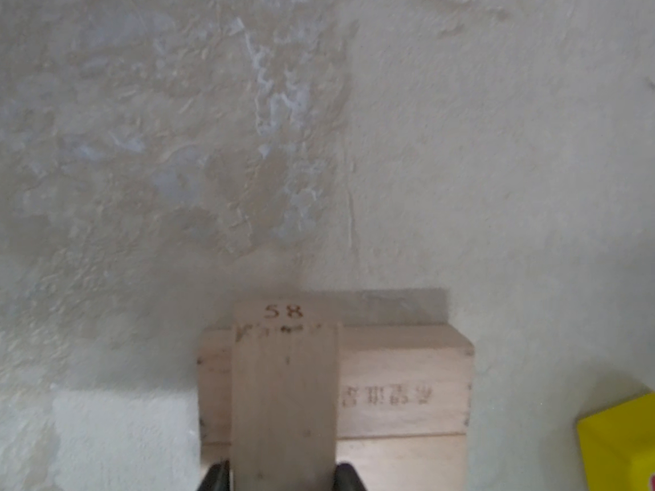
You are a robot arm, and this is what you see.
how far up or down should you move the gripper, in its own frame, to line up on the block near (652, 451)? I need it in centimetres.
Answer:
1.4 cm down
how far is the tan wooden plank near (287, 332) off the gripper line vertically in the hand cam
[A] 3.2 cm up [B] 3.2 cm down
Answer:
[A]
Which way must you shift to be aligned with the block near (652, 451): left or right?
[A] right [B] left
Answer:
[A]
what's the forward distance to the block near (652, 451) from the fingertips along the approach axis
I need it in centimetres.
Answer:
0.8 cm
